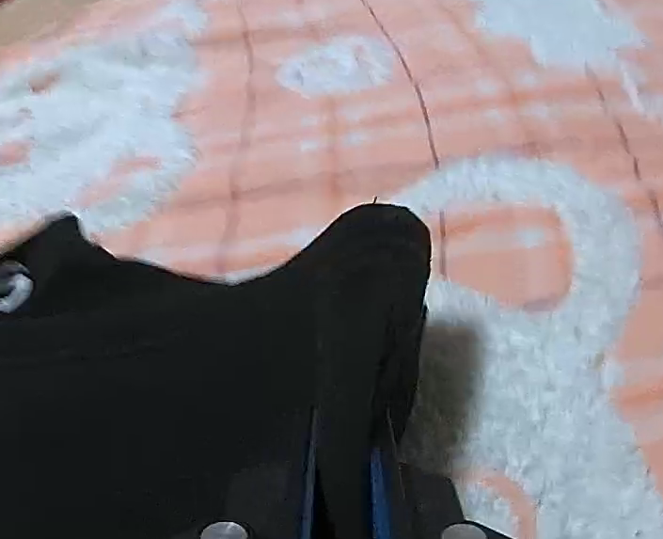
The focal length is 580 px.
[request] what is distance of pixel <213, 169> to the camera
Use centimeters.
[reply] About 24.6 centimeters.
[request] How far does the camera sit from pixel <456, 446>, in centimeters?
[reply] Its depth is about 14.3 centimeters.
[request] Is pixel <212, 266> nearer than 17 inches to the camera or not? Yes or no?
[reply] Yes.
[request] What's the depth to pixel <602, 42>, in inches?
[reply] That's 10.3 inches.
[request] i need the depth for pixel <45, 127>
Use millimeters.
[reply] I'd say 310 millimeters.
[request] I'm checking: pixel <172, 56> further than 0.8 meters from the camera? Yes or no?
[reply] No.
